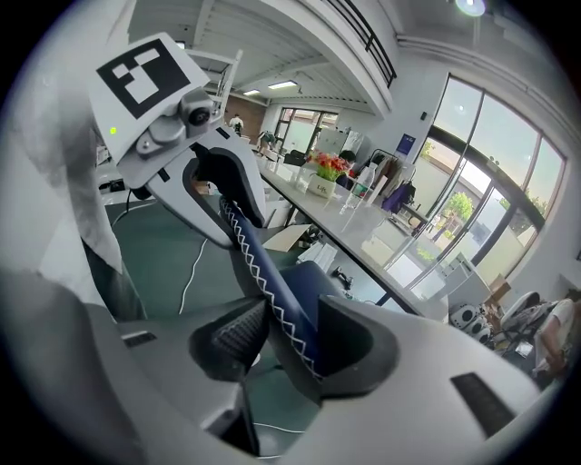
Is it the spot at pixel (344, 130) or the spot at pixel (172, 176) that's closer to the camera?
the spot at pixel (172, 176)
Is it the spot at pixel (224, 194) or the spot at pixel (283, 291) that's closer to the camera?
the spot at pixel (283, 291)
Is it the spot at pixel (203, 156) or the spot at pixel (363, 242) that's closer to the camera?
the spot at pixel (203, 156)
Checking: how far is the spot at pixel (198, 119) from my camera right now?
80 mm
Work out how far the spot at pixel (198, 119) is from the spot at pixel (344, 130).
4079 mm
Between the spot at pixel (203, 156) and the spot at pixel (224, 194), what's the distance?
60 mm
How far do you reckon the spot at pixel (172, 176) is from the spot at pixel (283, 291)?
132 mm
